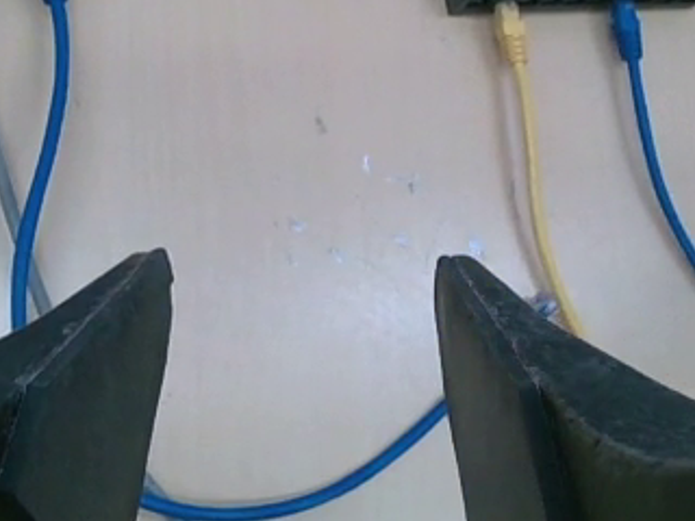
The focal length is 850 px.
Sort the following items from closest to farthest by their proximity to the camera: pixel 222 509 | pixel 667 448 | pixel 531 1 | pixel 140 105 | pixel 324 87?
pixel 667 448 → pixel 222 509 → pixel 140 105 → pixel 324 87 → pixel 531 1

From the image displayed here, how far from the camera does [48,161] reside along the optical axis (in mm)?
337

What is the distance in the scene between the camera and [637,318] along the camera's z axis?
0.43m

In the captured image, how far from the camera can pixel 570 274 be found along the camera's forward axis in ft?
1.40

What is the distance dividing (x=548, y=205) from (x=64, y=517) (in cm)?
36.2

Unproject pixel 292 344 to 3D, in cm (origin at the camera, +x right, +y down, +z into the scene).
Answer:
(-2.5, 3.6, 37.9)

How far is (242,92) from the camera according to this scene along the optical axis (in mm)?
392

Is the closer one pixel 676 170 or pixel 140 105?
pixel 140 105

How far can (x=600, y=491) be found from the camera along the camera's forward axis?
6.5 centimetres

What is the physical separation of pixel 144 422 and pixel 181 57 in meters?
0.28

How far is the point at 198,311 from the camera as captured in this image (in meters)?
0.37

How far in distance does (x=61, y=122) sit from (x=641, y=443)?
0.32 meters

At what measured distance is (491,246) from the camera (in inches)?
16.36

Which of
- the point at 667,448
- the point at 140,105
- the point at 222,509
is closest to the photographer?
the point at 667,448

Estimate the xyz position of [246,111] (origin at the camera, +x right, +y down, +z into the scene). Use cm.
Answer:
(-4.7, -6.9, 39.1)

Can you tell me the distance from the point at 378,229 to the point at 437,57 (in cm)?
9.7

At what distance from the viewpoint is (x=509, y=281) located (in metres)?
0.41

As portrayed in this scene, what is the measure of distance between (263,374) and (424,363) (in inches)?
2.93

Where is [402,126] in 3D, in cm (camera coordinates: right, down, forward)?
(2.7, -6.6, 41.3)

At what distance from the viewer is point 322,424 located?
1.235 ft

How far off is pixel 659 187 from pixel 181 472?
275 millimetres

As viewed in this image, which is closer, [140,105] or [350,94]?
[140,105]
